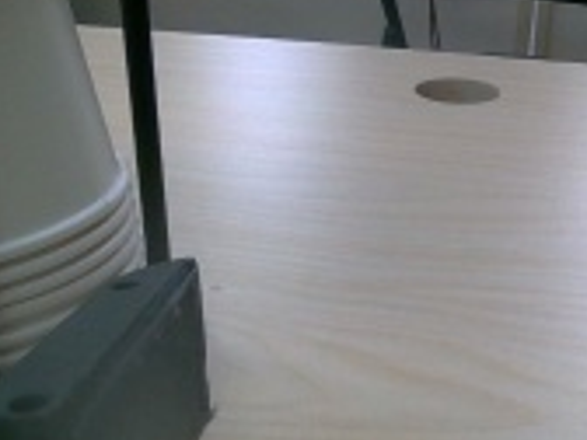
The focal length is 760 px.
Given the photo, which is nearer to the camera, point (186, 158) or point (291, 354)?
point (291, 354)

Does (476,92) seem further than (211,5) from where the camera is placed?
No

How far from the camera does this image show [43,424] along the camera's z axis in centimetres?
6.7

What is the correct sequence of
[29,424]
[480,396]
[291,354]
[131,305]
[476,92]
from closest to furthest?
1. [29,424]
2. [131,305]
3. [480,396]
4. [291,354]
5. [476,92]

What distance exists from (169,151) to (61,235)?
0.193m

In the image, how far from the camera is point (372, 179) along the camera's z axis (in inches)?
12.84

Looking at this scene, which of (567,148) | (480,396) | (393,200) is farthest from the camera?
(567,148)

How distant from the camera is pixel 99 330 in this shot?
83mm

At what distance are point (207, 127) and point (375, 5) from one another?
117.6cm

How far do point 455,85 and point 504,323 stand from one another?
24.8cm

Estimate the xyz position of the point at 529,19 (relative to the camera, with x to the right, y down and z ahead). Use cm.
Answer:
(46.4, -39.6, 145.8)

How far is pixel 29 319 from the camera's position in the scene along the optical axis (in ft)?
0.570

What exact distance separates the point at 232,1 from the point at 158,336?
5.196 ft

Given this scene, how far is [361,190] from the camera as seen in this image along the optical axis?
0.317 m

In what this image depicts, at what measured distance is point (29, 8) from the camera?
0.535 ft

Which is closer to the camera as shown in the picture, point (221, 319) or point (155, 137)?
point (155, 137)

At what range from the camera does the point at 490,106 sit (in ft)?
1.344

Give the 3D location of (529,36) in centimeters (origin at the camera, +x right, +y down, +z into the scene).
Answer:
(46.9, -36.6, 147.3)

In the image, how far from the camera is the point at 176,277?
0.097 meters

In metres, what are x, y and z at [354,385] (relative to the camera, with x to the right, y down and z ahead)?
(0.017, 0.045, 0.205)

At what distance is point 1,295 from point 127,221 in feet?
0.116

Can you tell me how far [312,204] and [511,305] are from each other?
3.95 inches

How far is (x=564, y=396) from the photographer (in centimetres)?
19.5
